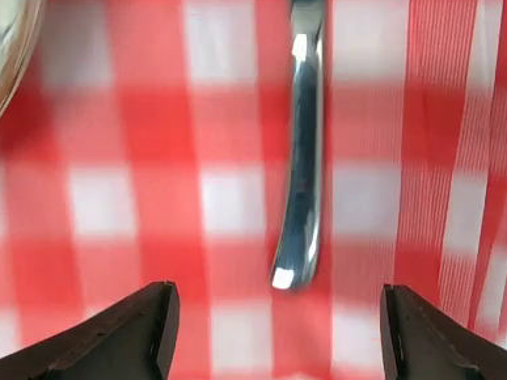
- how far do I still have to push forward to be even with the cloth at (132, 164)
- About 73 mm
- Compared with the jaws, is the cloth on the left or the right?
- Left
- Is my end effector aligned on the silver knife inside 20 mm?
- No
- What is the forward (approach-axis) distance from the jaw tips to the silver knife?
- About 57 mm
